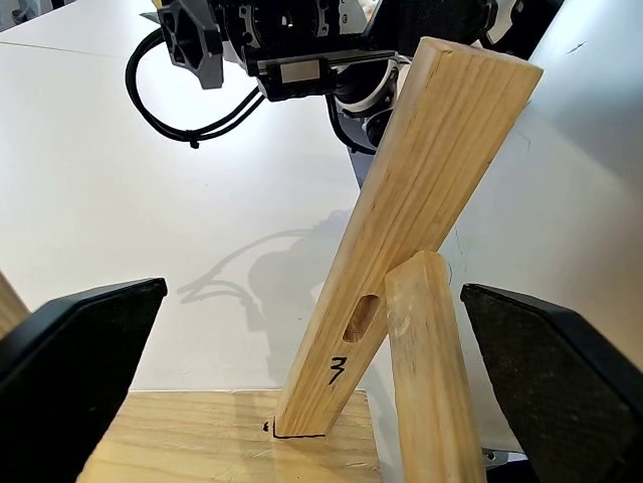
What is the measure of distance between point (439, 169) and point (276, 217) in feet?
0.953

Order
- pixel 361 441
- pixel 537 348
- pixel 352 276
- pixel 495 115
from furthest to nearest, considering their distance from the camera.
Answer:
pixel 361 441 → pixel 352 276 → pixel 495 115 → pixel 537 348

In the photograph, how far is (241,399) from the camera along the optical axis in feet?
0.704

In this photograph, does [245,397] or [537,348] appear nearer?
[537,348]

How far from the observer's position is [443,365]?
9.3cm

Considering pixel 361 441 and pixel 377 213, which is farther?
pixel 361 441

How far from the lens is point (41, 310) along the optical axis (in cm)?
6.8

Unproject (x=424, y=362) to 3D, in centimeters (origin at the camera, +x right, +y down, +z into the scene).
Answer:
(3.3, 3.2, 9.7)

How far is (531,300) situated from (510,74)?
0.067 meters

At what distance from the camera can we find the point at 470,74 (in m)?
0.090

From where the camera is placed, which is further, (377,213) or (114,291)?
(377,213)

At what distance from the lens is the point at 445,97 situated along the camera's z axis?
0.305 feet

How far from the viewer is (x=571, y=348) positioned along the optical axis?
63mm

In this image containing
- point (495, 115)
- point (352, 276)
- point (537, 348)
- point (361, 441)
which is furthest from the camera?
point (361, 441)

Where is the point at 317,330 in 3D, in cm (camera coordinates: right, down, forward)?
(-0.2, 3.3, 15.0)

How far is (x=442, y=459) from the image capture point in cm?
8.4

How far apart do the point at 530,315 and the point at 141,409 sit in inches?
8.81

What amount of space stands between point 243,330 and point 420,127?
22.1 cm

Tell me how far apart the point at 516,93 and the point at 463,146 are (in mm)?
20

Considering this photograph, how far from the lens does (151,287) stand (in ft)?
0.297

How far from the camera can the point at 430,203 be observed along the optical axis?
0.371 feet

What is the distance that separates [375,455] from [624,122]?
226mm

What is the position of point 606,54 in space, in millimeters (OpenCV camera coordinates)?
(124, -90, 130)
